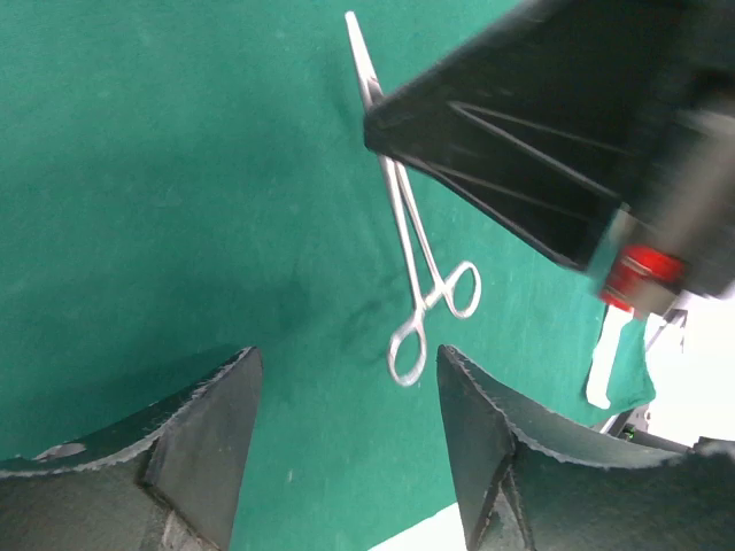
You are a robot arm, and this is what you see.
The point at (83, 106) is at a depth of 116 millimeters.
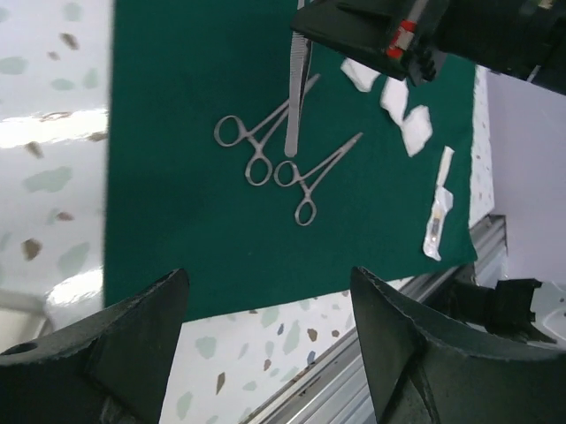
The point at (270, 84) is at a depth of 315 millimeters.
